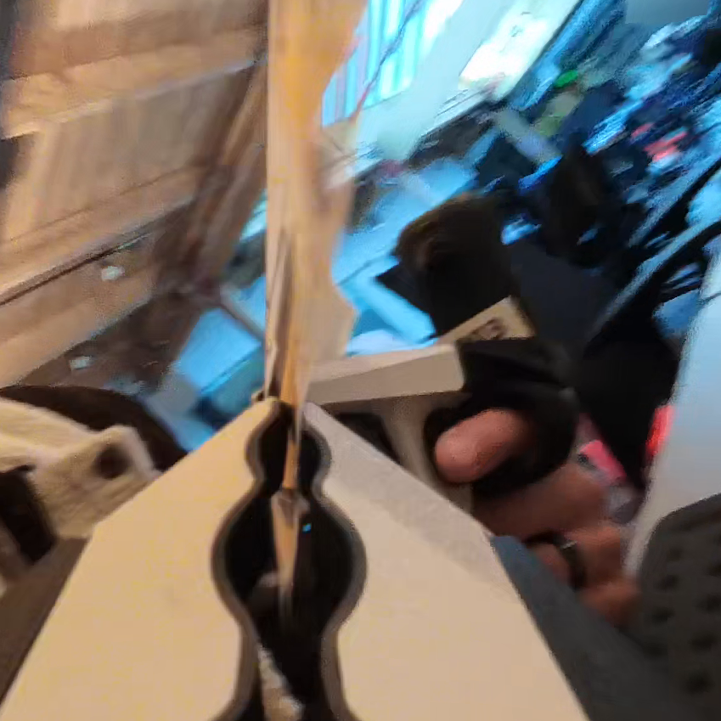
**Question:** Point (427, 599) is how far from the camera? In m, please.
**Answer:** 0.082 m

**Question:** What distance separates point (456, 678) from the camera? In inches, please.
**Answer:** 2.8 in

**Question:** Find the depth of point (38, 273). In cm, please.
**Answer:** 456.8 cm

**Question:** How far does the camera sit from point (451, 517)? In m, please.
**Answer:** 0.099 m

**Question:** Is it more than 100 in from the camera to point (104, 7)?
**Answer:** Yes

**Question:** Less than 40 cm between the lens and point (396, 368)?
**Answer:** Yes

